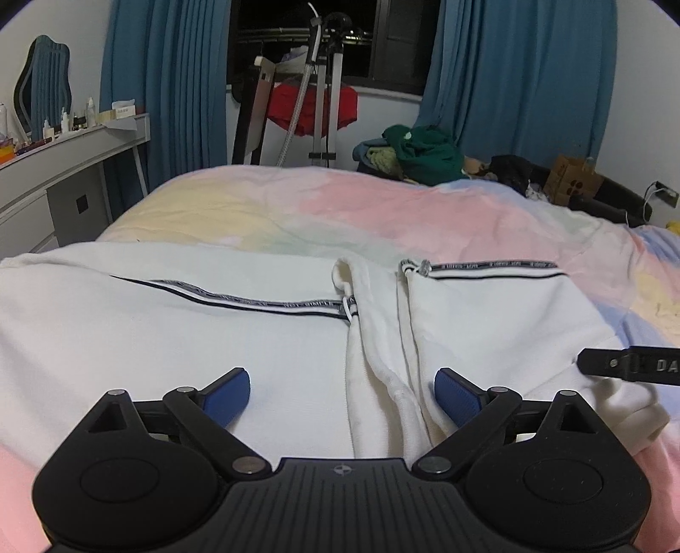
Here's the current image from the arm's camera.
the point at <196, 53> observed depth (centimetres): 123.6
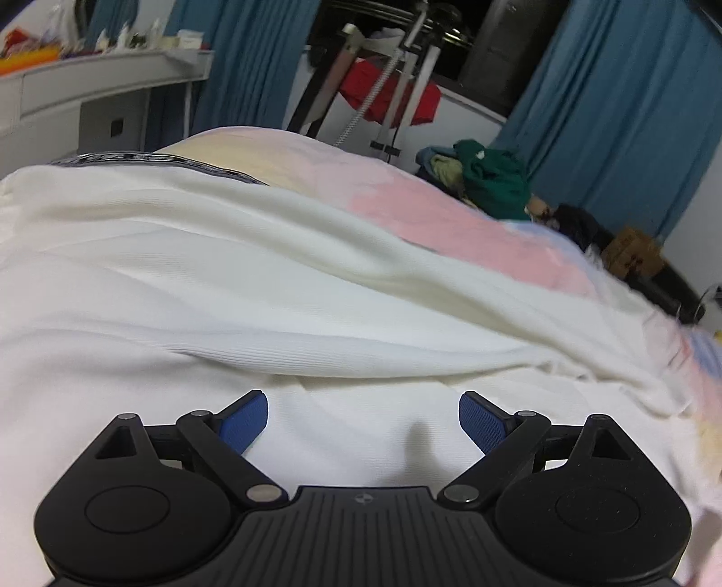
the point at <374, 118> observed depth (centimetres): 121.2
